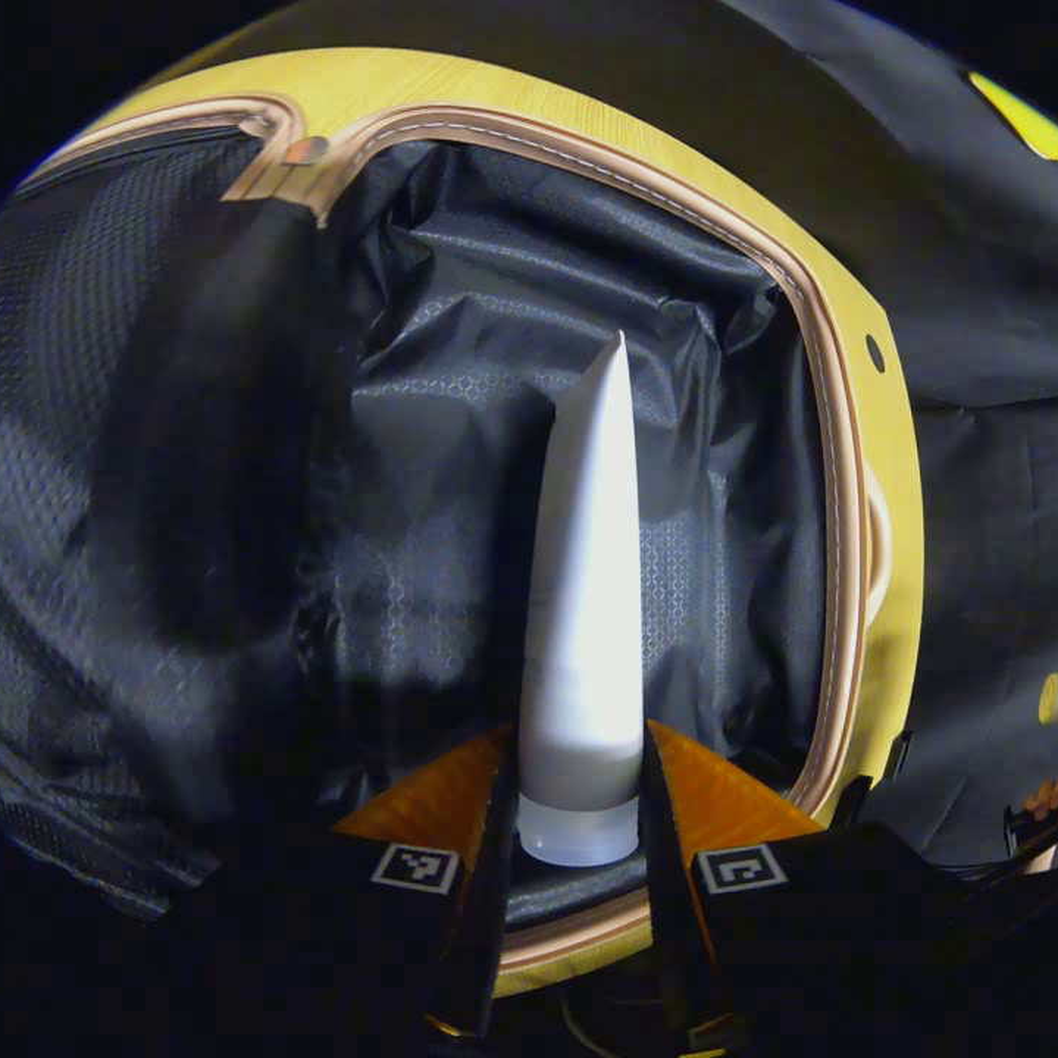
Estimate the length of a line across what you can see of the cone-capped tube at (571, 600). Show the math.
True size: about 2.8 cm
Endpoints: (529, 600), (639, 600)
Apparent size = 639 - 529 = 110 px
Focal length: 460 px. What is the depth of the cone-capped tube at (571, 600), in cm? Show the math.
Distance from the camera = focal length * true size / apparent size = 460 * 2.8 / 110 = 11.7 cm
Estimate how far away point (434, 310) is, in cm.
13.1
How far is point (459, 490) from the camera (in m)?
0.140
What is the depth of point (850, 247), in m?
0.359
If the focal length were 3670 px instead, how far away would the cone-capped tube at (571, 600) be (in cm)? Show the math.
Distance from the camera = focal length * true size / apparent size = 3670 * 2.8 / 110 = 93.4 cm
